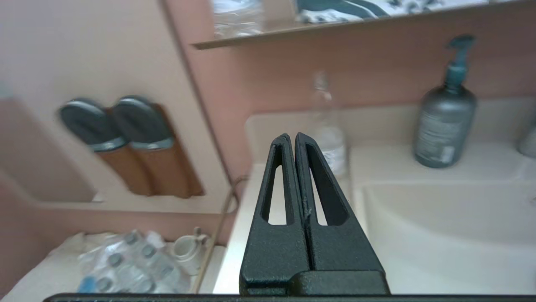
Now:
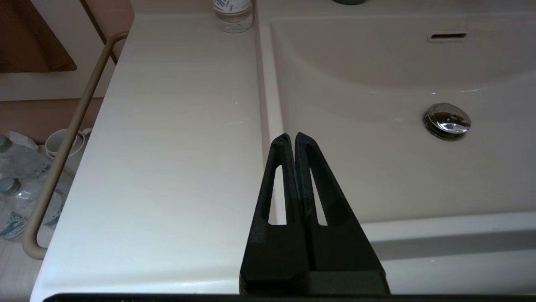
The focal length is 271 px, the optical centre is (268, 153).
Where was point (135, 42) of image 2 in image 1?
[253, 190]
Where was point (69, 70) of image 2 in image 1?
[201, 195]
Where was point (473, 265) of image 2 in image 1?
out of view
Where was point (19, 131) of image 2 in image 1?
[156, 231]
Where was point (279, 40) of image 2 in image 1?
[370, 198]
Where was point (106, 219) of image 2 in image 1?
out of view
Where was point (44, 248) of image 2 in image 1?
out of view
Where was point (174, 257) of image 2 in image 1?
out of view
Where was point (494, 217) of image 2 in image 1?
out of view
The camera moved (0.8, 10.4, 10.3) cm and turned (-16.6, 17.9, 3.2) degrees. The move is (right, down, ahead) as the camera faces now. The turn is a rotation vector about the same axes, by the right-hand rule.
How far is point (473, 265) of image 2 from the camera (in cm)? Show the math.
In image 1: out of view, so can't triangulate
Estimated depth ≈ 27.1 cm
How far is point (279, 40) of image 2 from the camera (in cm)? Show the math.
In image 1: (370, 198)
Lens distortion: small
Without the rotation = (370, 198) rotated by (16.6, -17.9, -3.2) degrees = (280, 115)
Shift in y = 115 − 40 = 75 px
Pixels from centre = 115 − 153 = -38 px
Depth = (focal length × move down − pixels from centre × move ahead) ÷ shift = (271 × 10.4 − (-38) × 10.3) ÷ 75 = (2818.4 − (-391.4)) ÷ 75 = 3209.8 ÷ 75 = 42.8 cm
